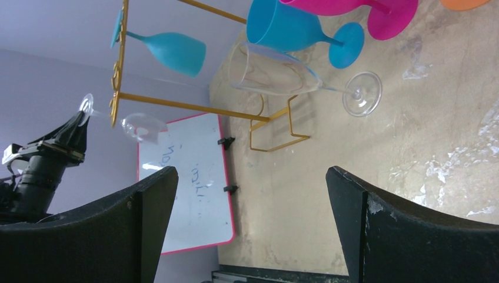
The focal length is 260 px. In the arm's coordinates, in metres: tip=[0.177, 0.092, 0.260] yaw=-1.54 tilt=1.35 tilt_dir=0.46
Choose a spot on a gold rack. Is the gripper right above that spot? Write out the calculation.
Gold rack: at (264, 120)
Where the gripper would land: (464, 181)
Error right in the image ~ -0.311 m
Error up in the image ~ 0.140 m
Image right, in the arm's axes = (cos(yaw), sin(yaw)) = (cos(-1.54), sin(-1.54)) = (0.031, -1.000)
Image up, in the arm's axes = (-sin(yaw), cos(yaw)) = (1.000, 0.031)
Move = error right * image right + error up * image up = -0.311 * (0.031, -1.000) + 0.140 * (1.000, 0.031) = (0.130, 0.315) m
Goal = tip + move = (0.177, 0.092) + (0.130, 0.315) = (0.307, 0.407) m
Length of the move = sqrt(0.130**2 + 0.315**2) = 0.341 m
Lined up (within 0.02 m)? 0.341 >= 0.02, so no
